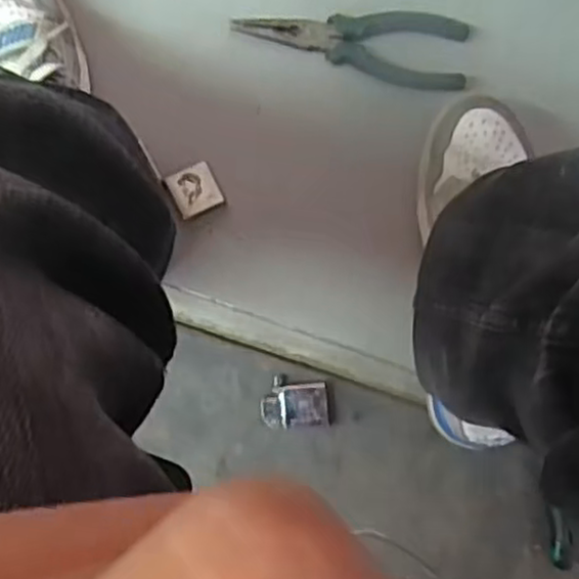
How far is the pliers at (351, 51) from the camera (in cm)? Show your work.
Edges: (233, 19), (466, 40)
Real span across the view ≈ 19.5 cm
Span in pixels = √((466 − 233)² + (40 − 19)²) = 234 px
Focal length ≈ 740 px
Depth = focal length × real span ÷ span in pixels = 740 × 19.5 ÷ 234 = 61.7 cm
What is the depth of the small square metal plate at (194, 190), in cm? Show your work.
Edges: (173, 200), (216, 180)
Real span across the view ≈ 3.9 cm
Span in pixels = √((216 − 173)² + (200 − 180)²) = 47 px
Depth = focal length × real span ÷ span in pixels = 740 × 3.9 ÷ 47 = 61.4 cm
